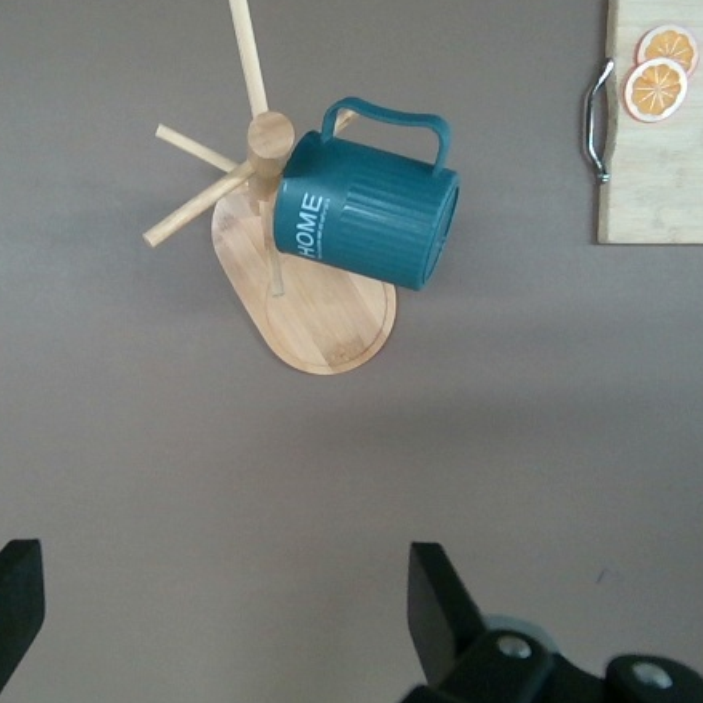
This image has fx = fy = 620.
Q1. left or right to line up w/ the cup @ (367, 220)?
Options: left | right
A1. right

Q2. Going by the picture from the wrist, should the gripper shift up or shift down to point at the cup @ (367, 220)?
Options: up | down
A2. up

Q3. How far does the camera sit from the cup @ (367, 220)?
Options: 113.5 cm | 36.3 cm | 64.1 cm
A3. 36.3 cm

